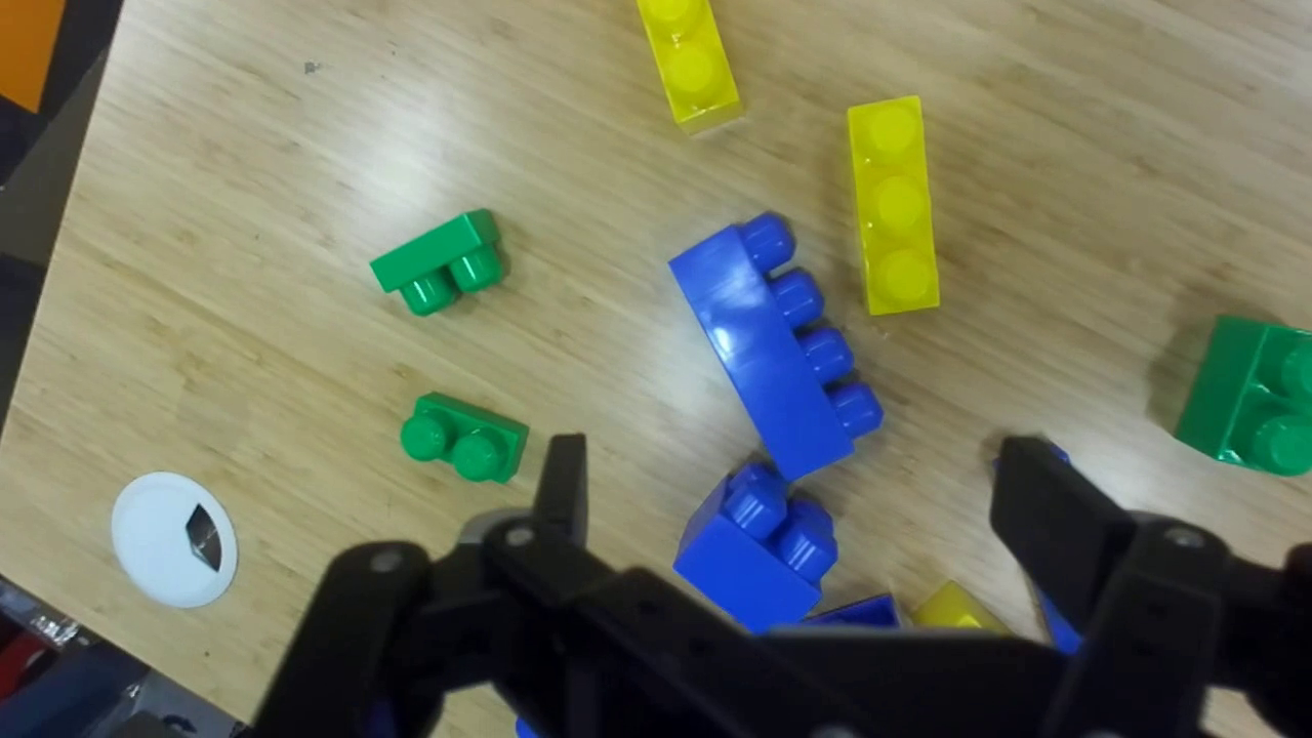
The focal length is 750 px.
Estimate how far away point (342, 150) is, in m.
0.423
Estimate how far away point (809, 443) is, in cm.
37.3
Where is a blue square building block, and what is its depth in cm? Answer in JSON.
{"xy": [759, 546], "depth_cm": 34.8}
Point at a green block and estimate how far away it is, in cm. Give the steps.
Pixel: (1245, 421)
Endpoints: (1240, 464), (1271, 324)
Apparent span = sqrt((1271 - 1240)^2 + (464 - 324)^2) = 143 px
Actual span ≈ 6.2 cm
Depth = focal length * actual span / apparent span = 750 * 6.2 / 143 = 32.5 cm
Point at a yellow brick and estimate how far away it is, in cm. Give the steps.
Pixel: (694, 44)
Endpoints: (658, 69), (723, 48)
Apparent span = sqrt((723 - 658)^2 + (69 - 48)^2) = 68 px
Actual span ≈ 3.1 cm
Depth = focal length * actual span / apparent span = 750 * 3.1 / 68 = 34.2 cm
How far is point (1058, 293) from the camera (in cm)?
36.9
